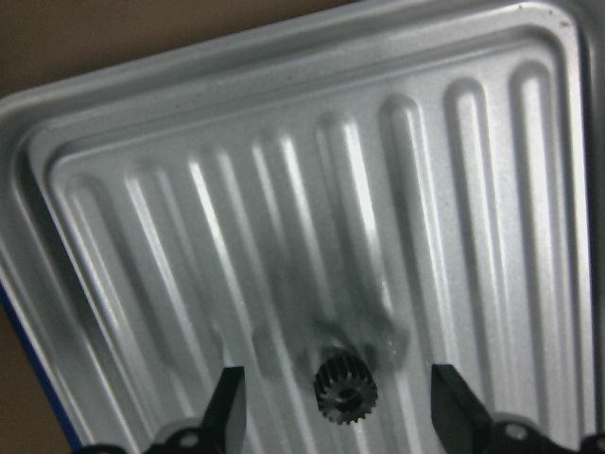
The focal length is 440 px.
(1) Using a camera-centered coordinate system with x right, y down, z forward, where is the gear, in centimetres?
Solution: (1.3, 5.7, 15.2)
